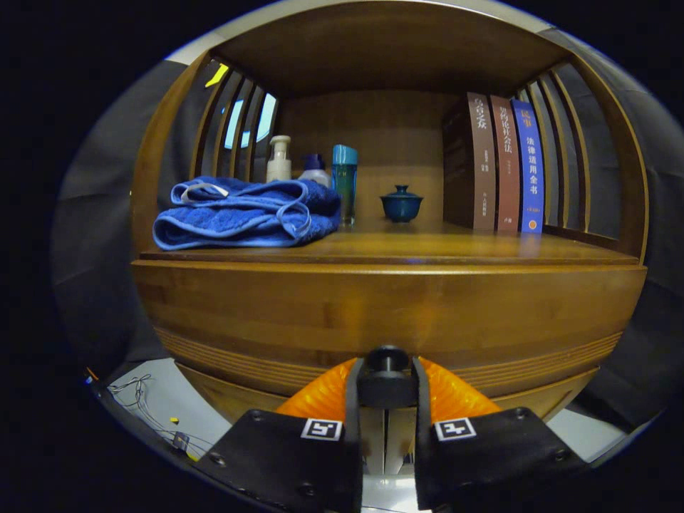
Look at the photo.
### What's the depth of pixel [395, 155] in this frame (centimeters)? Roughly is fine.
~43cm.

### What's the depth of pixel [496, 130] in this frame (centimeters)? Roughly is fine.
~24cm.

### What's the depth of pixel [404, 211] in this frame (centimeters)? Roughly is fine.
~35cm.

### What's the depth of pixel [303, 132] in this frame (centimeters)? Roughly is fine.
~45cm.

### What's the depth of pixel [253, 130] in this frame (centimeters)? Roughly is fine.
~37cm.

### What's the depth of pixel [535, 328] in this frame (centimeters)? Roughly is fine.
~11cm.

